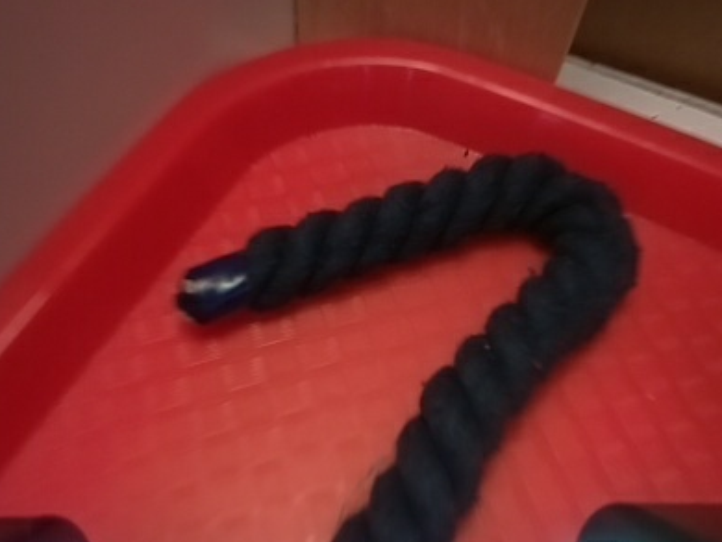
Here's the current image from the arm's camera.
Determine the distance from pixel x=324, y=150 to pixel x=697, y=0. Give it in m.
0.117
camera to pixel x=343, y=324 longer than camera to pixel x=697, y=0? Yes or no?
No.
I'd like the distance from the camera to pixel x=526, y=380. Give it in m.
0.123
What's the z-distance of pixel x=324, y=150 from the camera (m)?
0.167
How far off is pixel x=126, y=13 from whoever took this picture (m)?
0.136
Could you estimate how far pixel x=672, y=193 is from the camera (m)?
0.153
